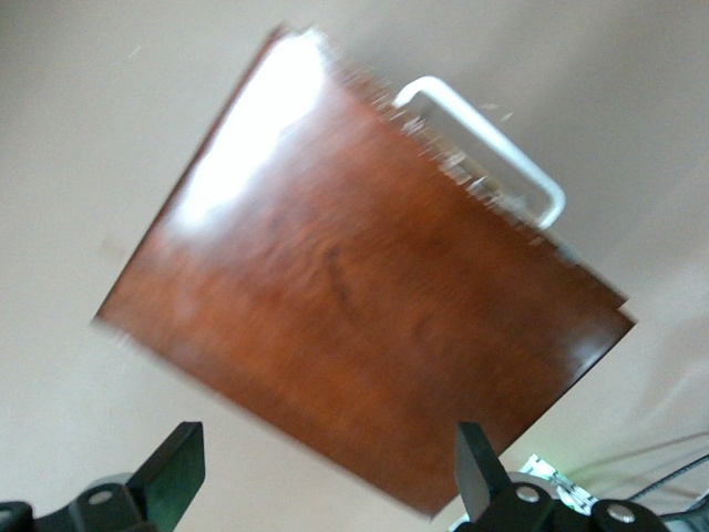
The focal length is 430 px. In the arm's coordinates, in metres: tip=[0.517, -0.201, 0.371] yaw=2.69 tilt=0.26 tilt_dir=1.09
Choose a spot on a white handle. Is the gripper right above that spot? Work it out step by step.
White handle: pixel (437, 89)
Spot straight below the gripper: (344, 278)
Offset right in the image ~ 0.081 m
Offset up in the image ~ 0.134 m
Image right, in the arm's axes = (cos(yaw), sin(yaw)) = (cos(2.69), sin(2.69)) = (-0.900, 0.436)
Image up, in the arm's axes = (-sin(yaw), cos(yaw)) = (-0.436, -0.900)
Move = offset right * image right + offset up * image up = 0.081 * (-0.900, 0.436) + 0.134 * (-0.436, -0.900) = (-0.131, -0.085) m
New position = tip + move = (0.517, -0.201) + (-0.131, -0.085) = (0.386, -0.286) m
Distance to move = sqrt((-0.131)**2 + (-0.085)**2) = 0.156 m
Lined up (within 0.02 m)? 0.156 >= 0.02, so no
